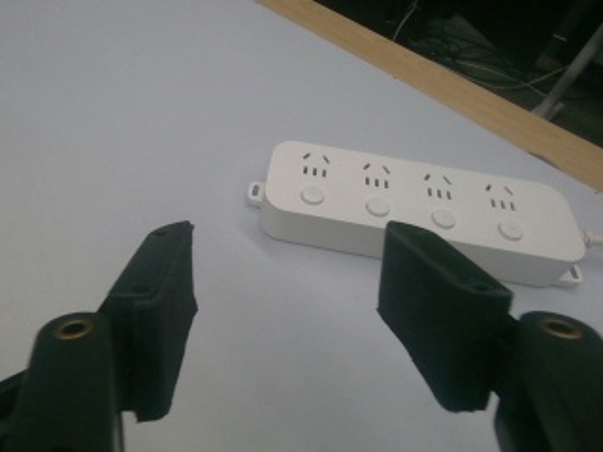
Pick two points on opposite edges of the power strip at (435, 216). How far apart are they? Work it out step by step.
Actual size ≈ 21.1 cm
Endpoints: (253, 183), (583, 243)
Apparent size = √((583 - 253)² + (243 - 183)²) = 335 px
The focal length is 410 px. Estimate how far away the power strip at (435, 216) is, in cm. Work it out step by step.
Distance = focal length · actual size / apparent size = 410 · 21.1 / 335 = 25.8 cm
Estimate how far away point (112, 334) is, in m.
0.070
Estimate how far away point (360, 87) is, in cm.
39.0
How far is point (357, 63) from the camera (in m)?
0.416
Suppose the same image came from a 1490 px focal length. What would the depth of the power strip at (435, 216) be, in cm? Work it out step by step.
Distance = focal length · actual size / apparent size = 1490 · 21.1 / 335 = 93.8 cm
